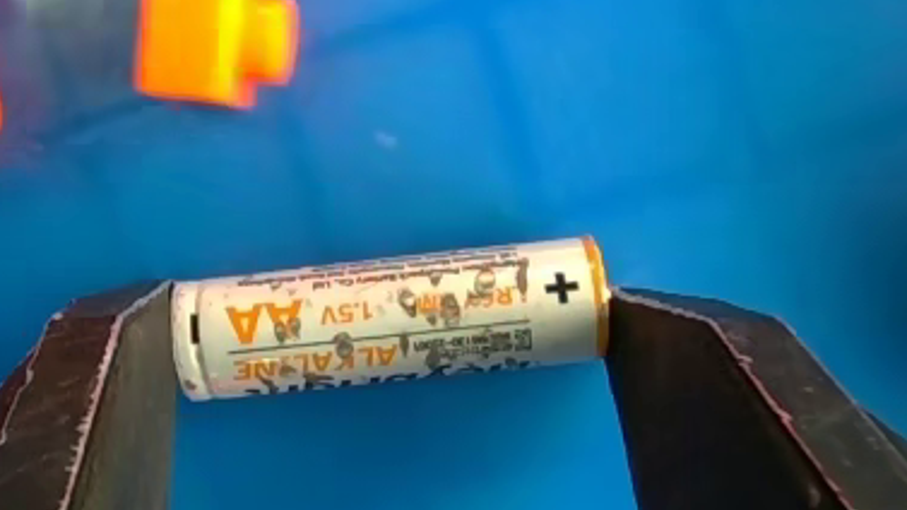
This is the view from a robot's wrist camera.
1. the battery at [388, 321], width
1.3cm
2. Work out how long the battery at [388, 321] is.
4.9cm
